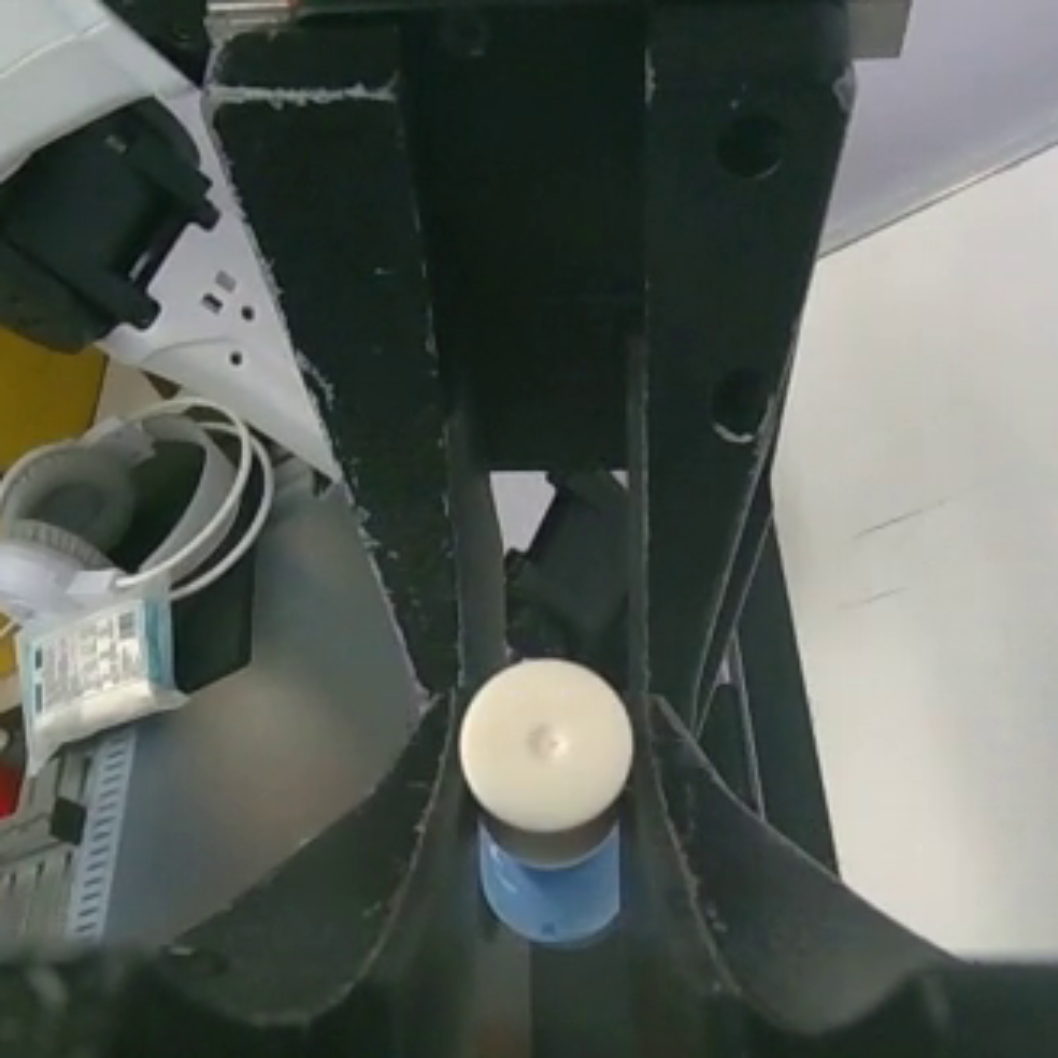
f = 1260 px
required jaw opening for the white cap at pixel column 543, row 730 (mm) = 15
